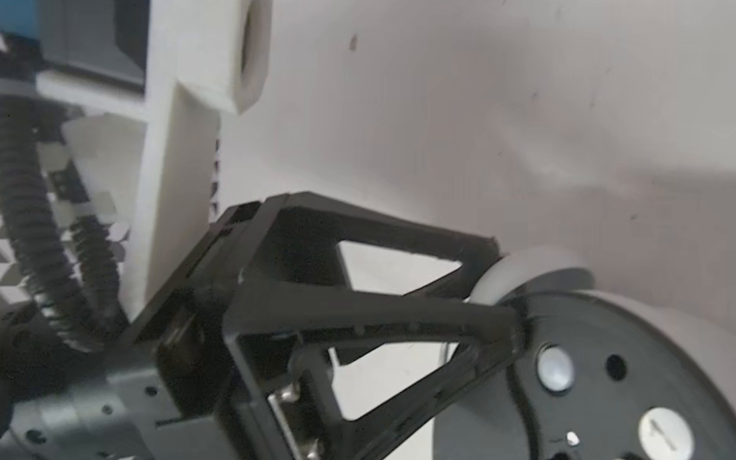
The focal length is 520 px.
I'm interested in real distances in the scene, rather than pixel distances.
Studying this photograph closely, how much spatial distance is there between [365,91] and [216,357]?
22.0 centimetres

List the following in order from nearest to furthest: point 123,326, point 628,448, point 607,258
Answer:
point 628,448
point 123,326
point 607,258

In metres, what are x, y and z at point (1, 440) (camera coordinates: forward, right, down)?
(0.170, -0.116, 0.064)

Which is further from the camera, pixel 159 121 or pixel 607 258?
pixel 607 258

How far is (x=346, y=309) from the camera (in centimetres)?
14.1

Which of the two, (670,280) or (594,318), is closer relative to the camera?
(594,318)

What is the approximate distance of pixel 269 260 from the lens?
17.0cm

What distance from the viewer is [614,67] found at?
17.9 centimetres

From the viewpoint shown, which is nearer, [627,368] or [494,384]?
[627,368]

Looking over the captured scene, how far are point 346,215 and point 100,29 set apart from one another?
0.089 metres

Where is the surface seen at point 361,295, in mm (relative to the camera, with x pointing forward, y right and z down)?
(147, -1, 18)

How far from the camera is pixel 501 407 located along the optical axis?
0.486ft

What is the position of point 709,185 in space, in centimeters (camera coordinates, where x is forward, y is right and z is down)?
(14.9, 10.2, -1.2)

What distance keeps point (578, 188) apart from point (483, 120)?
6.1 cm

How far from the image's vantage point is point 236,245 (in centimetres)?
16.6

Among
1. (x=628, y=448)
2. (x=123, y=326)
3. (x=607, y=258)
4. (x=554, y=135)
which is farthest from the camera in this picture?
(x=554, y=135)

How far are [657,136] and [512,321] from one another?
7.5 centimetres

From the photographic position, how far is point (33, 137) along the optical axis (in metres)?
0.135

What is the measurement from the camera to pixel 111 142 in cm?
14.7

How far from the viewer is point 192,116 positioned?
0.146 m

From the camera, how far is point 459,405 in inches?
6.47

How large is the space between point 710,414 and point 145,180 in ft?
0.461

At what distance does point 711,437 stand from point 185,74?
0.141 m
